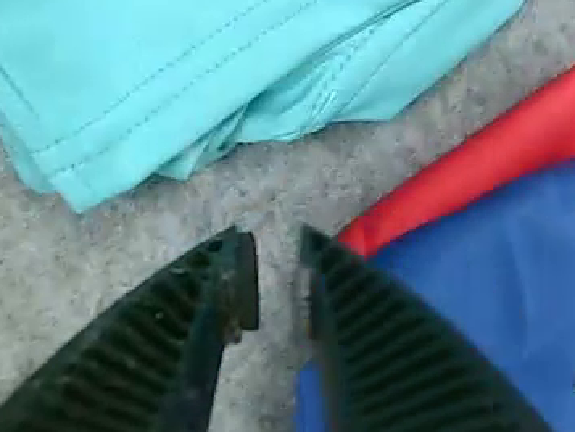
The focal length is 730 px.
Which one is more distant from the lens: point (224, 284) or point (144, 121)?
point (144, 121)

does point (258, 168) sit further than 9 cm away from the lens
yes

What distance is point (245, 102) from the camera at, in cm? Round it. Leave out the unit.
17

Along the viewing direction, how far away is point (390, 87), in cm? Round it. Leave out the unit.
19

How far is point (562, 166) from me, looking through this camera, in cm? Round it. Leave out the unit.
21

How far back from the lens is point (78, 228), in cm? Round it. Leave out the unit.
20

